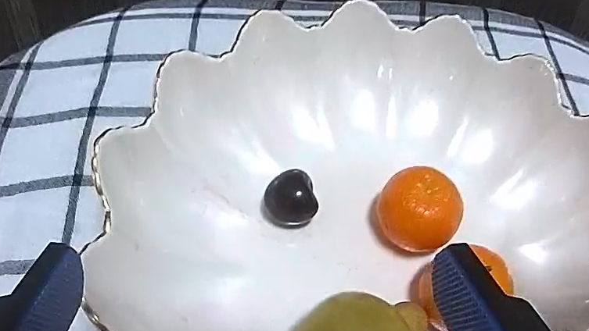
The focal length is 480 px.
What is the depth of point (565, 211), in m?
0.236
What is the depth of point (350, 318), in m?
0.175
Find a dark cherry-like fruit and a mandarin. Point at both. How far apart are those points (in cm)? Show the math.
Dark cherry-like fruit: at (291, 200), depth: about 23.7 cm
Mandarin: at (420, 211), depth: about 22.0 cm
Gap across the image: about 6.2 cm
Depth gap = 23.7 - 22.0 = 1.7 cm
Straight-line distance = sqrt(gap across the image^2 + depth gap^2) = sqrt(6.2^2 + 1.7^2) = 6.4 cm
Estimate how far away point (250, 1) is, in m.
0.397
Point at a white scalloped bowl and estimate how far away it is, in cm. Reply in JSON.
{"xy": [537, 118], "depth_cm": 25.8}
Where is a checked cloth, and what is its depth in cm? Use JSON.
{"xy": [13, 149], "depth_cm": 27.5}
